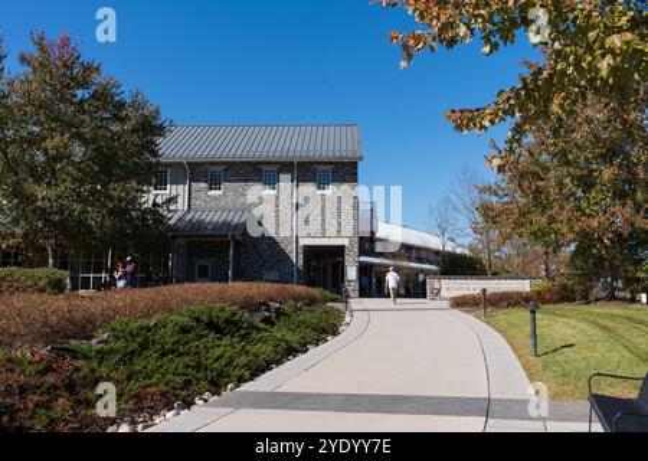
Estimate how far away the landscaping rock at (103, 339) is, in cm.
802.3
